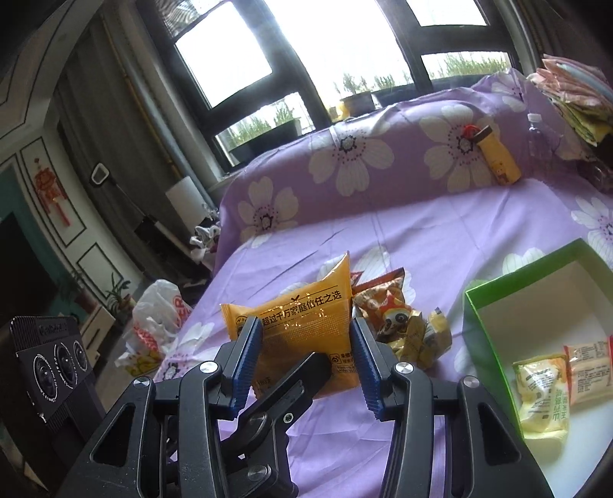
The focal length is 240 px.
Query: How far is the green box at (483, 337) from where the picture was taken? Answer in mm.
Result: 151
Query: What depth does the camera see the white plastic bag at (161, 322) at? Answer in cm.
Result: 68.3
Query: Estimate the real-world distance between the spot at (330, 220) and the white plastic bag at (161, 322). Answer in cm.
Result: 64.1
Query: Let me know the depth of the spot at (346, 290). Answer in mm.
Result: 117
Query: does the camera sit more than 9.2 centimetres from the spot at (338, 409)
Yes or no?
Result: Yes.
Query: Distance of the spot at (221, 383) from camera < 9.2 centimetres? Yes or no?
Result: Yes.
